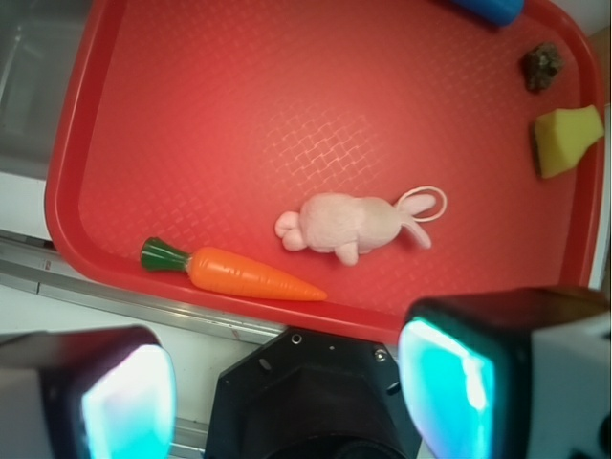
Prompt: What's the camera depth reading for point <19, 72> (centimeters)? No need to be exact. Return JSON.
Response: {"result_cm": 22}

Prompt: farther from camera: point <288, 131> or point <295, 437>? Return JSON.
Response: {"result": "point <288, 131>"}

Prompt: Calculate the distance from point <154, 22> to point <295, 437>. [centimeters] No need to be exact. Return JSON.
Response: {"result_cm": 29}

Prompt: What depth does the camera see point <133, 54> at (centimeters)? No need to be exact. Return JSON.
Response: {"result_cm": 22}

Prompt: What depth would a depth sensor at the camera report for point <353, 324> (centimeters)? No need to be exact. Return JSON.
Response: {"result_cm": 21}

Prompt: So is point <154, 22> further from the camera than 30 cm, would you say? Return JSON.
Response: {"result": false}

